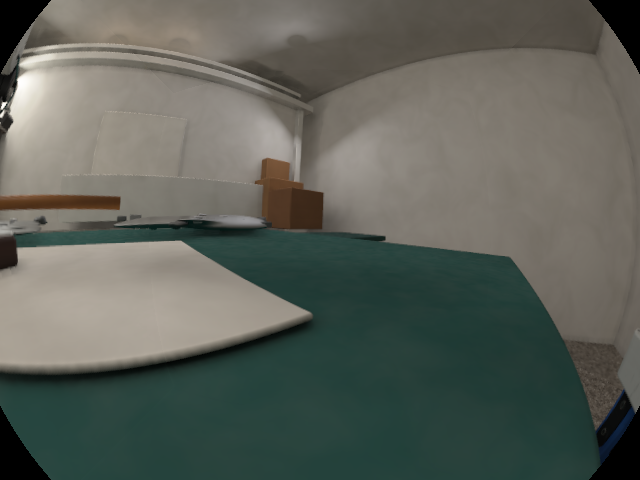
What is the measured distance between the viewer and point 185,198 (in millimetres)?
1725

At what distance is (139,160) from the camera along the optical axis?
1.463 metres

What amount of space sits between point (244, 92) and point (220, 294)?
282.4 centimetres

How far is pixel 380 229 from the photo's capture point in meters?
2.329

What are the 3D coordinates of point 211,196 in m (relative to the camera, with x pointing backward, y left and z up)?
(-1.912, 1.060, 0.425)

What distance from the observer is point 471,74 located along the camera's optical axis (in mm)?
1375

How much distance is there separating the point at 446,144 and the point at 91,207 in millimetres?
2390

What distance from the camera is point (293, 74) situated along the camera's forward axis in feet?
7.533

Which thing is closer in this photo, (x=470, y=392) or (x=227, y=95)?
(x=470, y=392)

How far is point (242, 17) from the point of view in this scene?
1.187 m

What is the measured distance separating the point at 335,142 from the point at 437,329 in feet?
9.538

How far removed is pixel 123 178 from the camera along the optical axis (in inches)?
49.77

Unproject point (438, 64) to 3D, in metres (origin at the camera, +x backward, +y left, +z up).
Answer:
(-1.597, -1.318, 1.953)

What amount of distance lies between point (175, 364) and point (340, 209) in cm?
267.7

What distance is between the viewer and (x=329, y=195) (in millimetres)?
2837

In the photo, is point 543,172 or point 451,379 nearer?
point 451,379

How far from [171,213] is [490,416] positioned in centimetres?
216.3

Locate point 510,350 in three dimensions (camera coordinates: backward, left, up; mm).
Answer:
(-114, -159, -92)

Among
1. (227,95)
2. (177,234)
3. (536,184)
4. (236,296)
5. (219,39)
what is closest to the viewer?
(236,296)

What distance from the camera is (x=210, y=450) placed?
0.171 ft

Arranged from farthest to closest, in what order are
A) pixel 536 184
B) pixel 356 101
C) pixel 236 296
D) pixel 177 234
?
pixel 356 101
pixel 536 184
pixel 177 234
pixel 236 296

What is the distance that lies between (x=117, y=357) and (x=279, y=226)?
2074 mm

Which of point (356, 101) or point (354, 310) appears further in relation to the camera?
point (356, 101)
